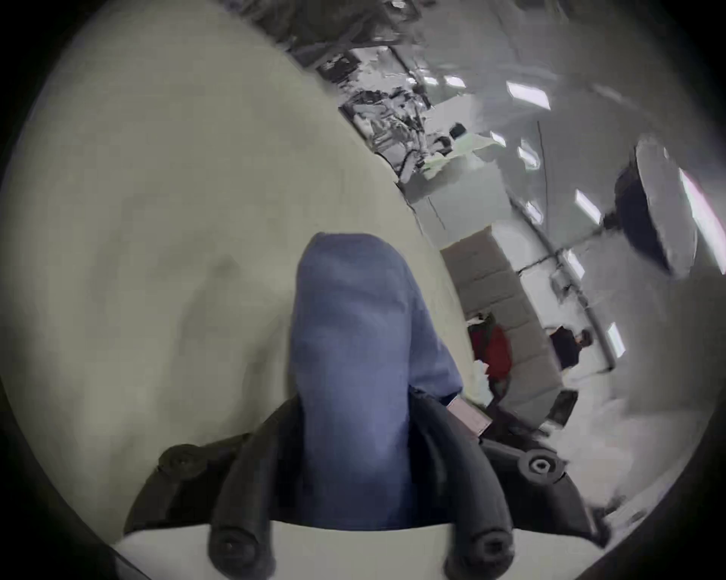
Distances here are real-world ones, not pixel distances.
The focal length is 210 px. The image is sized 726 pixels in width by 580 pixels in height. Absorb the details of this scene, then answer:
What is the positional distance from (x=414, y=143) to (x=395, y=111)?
0.750 meters

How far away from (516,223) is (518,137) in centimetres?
306.6

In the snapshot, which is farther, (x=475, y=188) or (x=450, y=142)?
(x=475, y=188)

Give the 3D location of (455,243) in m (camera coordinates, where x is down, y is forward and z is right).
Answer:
(-0.291, 1.235, 0.566)

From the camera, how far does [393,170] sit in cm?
256.5

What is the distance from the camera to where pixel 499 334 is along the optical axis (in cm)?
75.3

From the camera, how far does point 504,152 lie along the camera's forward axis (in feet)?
18.257

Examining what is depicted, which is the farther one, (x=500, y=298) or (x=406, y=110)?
(x=406, y=110)

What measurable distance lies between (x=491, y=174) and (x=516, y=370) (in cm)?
293.2

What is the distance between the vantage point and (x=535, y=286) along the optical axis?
15.552ft

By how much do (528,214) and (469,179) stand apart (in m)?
5.843

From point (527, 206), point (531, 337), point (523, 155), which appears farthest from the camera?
point (527, 206)

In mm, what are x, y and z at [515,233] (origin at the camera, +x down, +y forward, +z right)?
(-1968, 6049, 5224)

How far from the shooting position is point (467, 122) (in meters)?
4.000

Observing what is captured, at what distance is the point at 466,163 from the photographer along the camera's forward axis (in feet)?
9.118

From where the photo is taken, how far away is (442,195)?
2.806 m

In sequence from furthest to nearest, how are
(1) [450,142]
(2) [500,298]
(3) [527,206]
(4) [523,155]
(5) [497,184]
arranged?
(3) [527,206] > (4) [523,155] > (5) [497,184] > (1) [450,142] > (2) [500,298]

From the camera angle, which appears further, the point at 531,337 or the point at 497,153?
the point at 497,153

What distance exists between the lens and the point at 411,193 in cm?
315.0

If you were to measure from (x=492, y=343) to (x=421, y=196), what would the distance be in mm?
2747

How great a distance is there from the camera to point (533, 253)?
5385mm

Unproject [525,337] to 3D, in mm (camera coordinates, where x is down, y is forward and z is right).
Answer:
(207, 766, 715)

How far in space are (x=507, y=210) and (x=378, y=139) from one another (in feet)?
8.041
